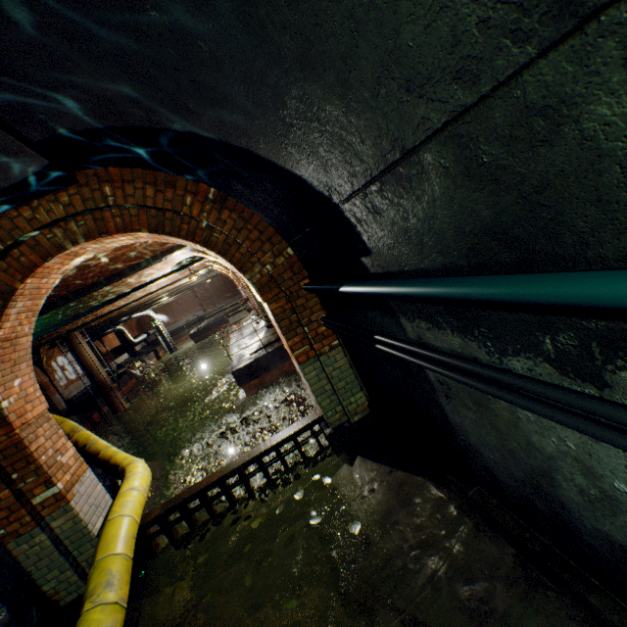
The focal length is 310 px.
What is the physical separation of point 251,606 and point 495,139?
176 inches

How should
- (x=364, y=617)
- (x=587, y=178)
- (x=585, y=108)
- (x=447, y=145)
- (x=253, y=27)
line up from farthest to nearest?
(x=364, y=617), (x=253, y=27), (x=447, y=145), (x=587, y=178), (x=585, y=108)

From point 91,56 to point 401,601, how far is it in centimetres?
438

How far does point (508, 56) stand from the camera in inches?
30.7

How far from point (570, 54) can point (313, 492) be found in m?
4.66

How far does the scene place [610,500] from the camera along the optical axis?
1.37 m

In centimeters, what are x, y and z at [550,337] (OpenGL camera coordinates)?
(92, -9, -121)

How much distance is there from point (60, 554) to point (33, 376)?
216cm

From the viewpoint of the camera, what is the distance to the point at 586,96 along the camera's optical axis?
715mm

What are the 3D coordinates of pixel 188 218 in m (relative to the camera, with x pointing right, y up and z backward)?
(-1.52, 1.15, -3.80)

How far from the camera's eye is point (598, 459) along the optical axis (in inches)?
51.9

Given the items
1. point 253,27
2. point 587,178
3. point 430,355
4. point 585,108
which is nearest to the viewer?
point 585,108

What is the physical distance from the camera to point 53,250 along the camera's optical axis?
3494 millimetres

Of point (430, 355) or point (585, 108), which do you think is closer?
point (585, 108)

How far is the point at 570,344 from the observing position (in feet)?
3.77

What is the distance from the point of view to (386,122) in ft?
4.07

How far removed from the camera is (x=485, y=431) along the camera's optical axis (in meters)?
2.05

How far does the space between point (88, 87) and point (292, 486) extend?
16.4 feet

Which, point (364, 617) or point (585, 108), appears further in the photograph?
point (364, 617)

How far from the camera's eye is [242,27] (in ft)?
4.15

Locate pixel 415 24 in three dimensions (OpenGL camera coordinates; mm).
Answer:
(287, 810, -880)

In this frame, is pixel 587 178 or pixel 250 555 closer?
pixel 587 178

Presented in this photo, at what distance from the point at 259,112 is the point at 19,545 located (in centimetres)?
513
